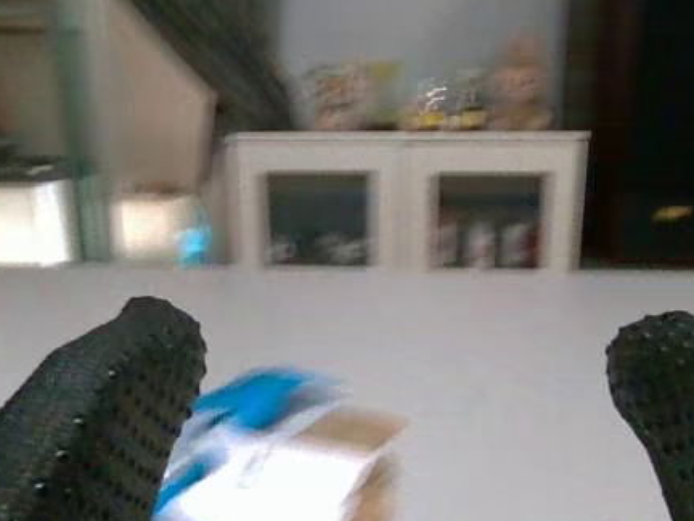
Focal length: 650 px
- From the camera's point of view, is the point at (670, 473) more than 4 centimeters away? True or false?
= true
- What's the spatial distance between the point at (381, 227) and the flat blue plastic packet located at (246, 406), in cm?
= 89.1
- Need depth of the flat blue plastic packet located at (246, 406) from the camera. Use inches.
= 14.5
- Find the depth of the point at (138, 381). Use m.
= 0.079
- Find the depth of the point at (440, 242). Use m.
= 1.252
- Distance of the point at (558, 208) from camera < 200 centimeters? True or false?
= true
